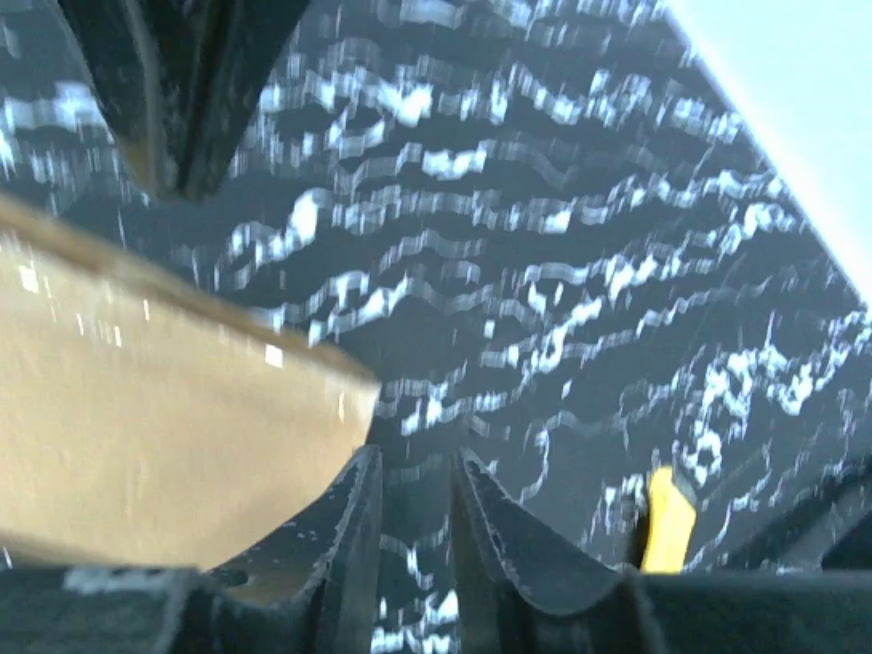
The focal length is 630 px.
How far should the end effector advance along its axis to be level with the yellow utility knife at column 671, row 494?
Around 107 millimeters forward.

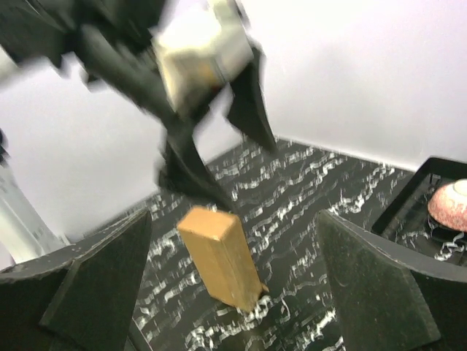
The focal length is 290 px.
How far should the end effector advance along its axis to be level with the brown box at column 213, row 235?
Around 121 millimeters forward.

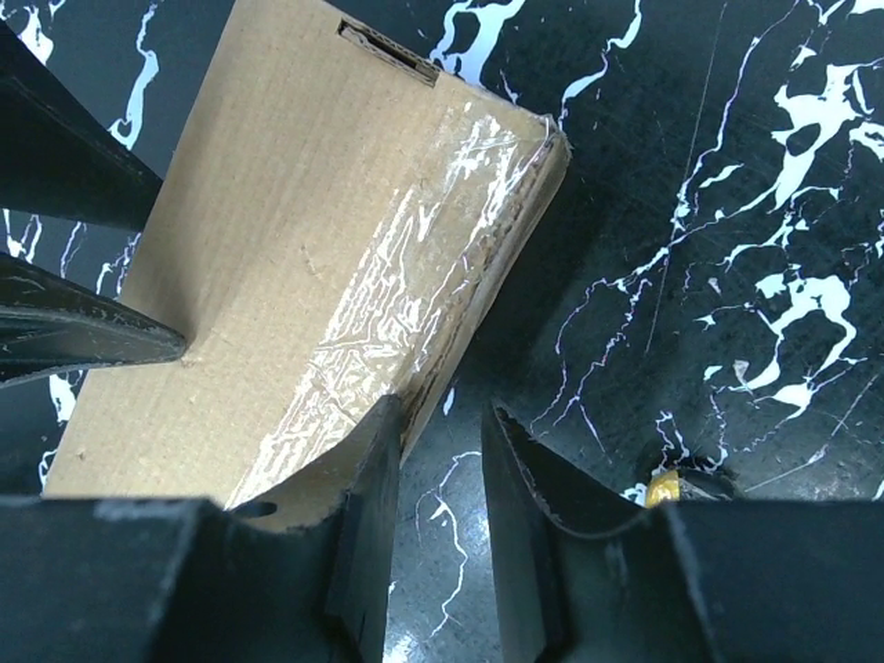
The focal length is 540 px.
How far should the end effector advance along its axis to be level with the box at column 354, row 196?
Around 36 millimeters forward.

